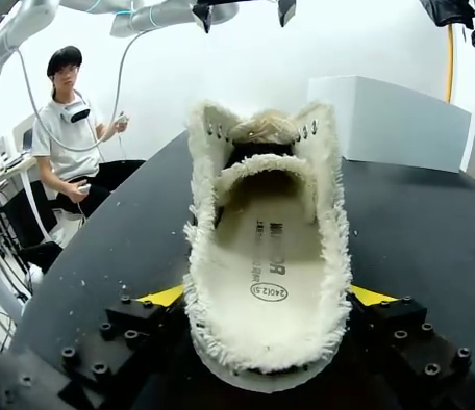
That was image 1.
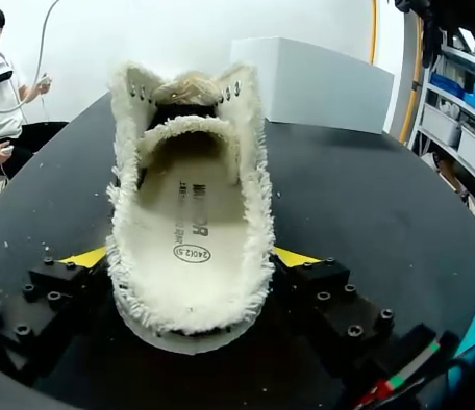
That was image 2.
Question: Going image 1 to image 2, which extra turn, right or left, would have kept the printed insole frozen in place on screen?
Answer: left

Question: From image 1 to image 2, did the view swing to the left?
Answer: no

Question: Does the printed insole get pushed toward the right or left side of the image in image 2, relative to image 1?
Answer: left

